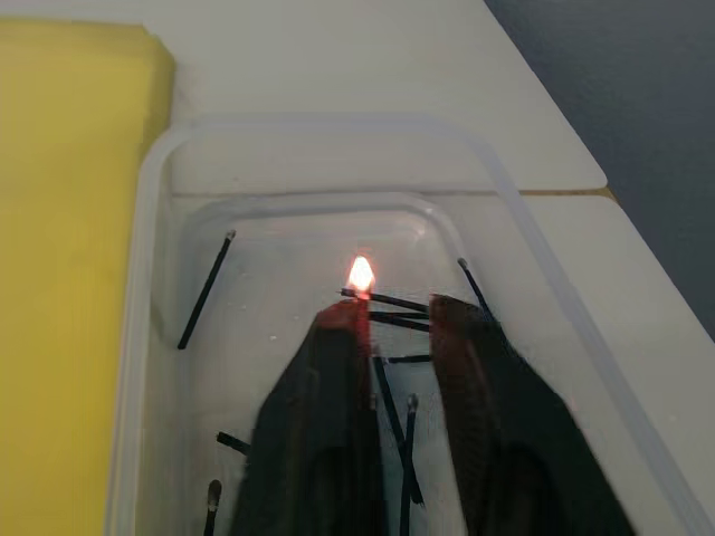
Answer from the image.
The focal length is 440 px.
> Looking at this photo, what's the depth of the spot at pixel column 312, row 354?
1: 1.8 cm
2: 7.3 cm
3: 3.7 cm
2: 7.3 cm
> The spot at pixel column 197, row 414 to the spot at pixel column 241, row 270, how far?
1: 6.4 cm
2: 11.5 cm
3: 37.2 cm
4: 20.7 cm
1: 6.4 cm
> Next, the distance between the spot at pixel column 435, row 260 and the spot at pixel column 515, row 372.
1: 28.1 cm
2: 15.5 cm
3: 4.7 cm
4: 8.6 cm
2: 15.5 cm
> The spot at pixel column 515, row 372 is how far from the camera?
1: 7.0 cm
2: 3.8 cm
1: 7.0 cm
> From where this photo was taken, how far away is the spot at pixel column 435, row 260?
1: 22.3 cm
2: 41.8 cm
1: 22.3 cm
